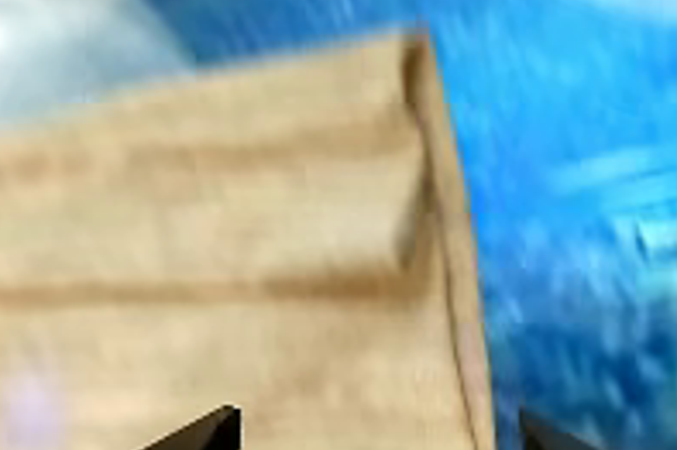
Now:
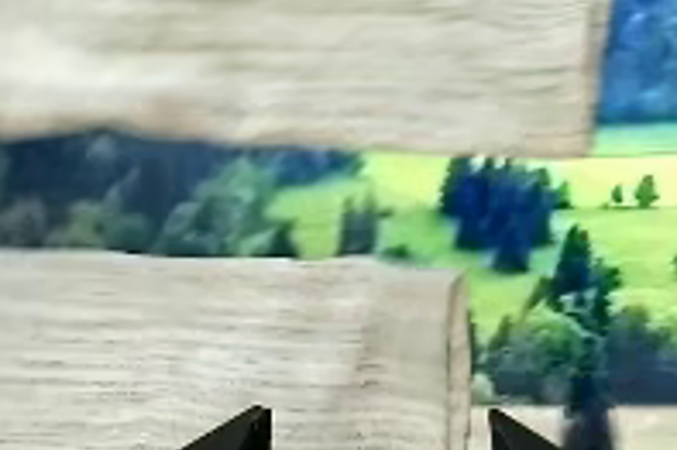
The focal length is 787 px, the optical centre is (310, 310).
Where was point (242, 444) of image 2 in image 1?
on the gripper
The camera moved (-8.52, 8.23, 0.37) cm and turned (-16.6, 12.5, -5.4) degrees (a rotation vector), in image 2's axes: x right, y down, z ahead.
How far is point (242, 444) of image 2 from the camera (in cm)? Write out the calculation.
In image 1: it moves with the camera, so can't triangulate
Estimated depth ≈ 14.3 cm
